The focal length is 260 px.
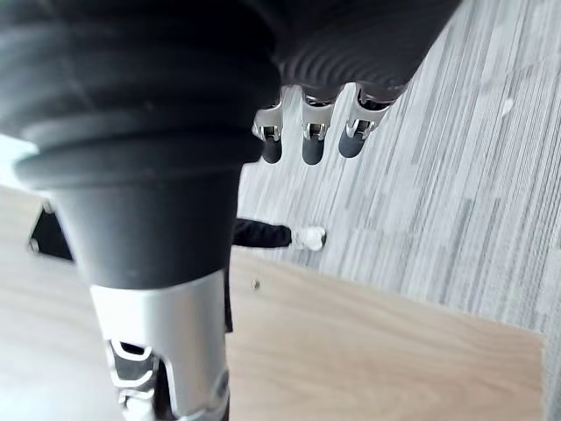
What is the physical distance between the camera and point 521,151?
698 millimetres

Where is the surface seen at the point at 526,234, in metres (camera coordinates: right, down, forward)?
(0.617, 0.036, 0.635)

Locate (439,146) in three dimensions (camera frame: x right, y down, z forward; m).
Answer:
(0.579, -0.257, 0.918)

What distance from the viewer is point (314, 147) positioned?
181 mm

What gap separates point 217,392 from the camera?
0.069 meters

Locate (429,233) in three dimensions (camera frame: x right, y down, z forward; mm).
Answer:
(505, 44, 851)

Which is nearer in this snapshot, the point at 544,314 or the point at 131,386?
the point at 131,386

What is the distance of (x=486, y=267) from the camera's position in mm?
688

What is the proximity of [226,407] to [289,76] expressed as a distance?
0.096m

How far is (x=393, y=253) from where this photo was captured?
948mm

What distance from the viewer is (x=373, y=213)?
42.10 inches

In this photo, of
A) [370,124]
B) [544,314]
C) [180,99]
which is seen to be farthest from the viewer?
[544,314]

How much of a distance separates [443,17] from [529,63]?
3.465 feet

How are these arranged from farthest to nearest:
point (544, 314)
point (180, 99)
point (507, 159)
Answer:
point (507, 159) > point (544, 314) > point (180, 99)

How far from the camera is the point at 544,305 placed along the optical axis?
0.562 meters

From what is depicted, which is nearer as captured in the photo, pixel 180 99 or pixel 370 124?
pixel 180 99

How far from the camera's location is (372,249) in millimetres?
1029

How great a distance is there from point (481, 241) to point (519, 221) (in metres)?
0.097

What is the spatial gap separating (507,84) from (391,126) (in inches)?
15.75

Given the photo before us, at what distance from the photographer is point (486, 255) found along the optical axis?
0.697 metres

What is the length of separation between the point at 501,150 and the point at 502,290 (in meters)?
0.394

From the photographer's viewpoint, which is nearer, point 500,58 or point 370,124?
point 370,124

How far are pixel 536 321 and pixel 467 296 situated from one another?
15.2cm
